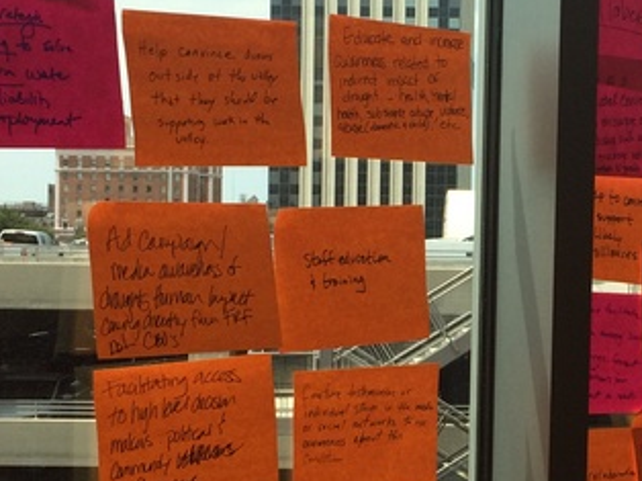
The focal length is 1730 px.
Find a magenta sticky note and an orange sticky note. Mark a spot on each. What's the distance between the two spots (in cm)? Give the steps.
Magenta sticky note: at (13, 64), depth: about 160.4 cm
Orange sticky note: at (180, 279), depth: about 170.9 cm
Gap across the image: about 23.8 cm
Depth gap = 170.9 - 160.4 = 10.5 cm
Total distance = sqrt(gap across the image^2 + depth gap^2) = sqrt(23.8^2 + 10.5^2) = 26.0 cm
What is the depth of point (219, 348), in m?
1.739
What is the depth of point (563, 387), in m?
1.899
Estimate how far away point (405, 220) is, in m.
1.873
